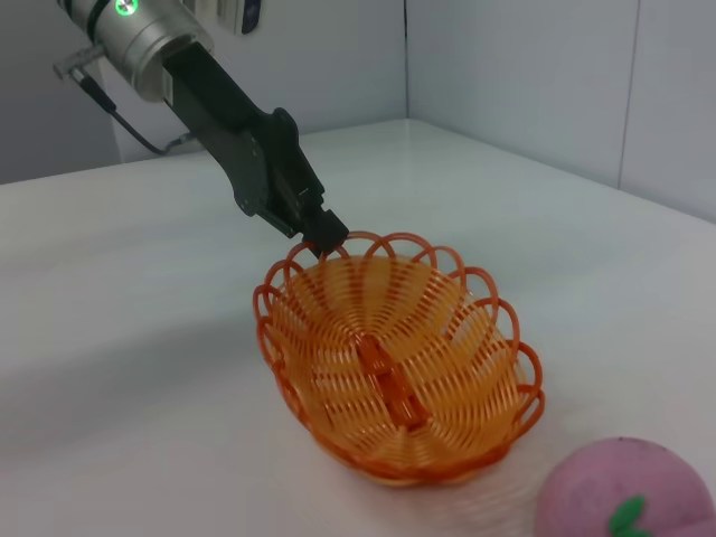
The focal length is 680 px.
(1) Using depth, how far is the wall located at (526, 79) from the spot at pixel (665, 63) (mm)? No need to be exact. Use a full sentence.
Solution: The Euclidean distance from the wall located at (526, 79) to the spot at pixel (665, 63) measures 185 mm.
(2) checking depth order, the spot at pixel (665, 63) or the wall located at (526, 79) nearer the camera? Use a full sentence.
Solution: In this photo, of the spot at pixel (665, 63) and the wall located at (526, 79), the one closer to the camera is the spot at pixel (665, 63).
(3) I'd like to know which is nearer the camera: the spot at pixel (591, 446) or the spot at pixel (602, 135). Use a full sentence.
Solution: Comparing how far the spot at pixel (591, 446) and the spot at pixel (602, 135) are from the camera, the nearer is the spot at pixel (591, 446).
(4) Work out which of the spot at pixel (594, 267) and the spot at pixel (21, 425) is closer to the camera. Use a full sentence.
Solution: Weighing the spot at pixel (594, 267) against the spot at pixel (21, 425) for camera distance, the nearer is the spot at pixel (21, 425).
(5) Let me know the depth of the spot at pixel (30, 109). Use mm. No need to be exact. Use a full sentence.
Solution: The camera depth at the spot at pixel (30, 109) is 1020 mm.
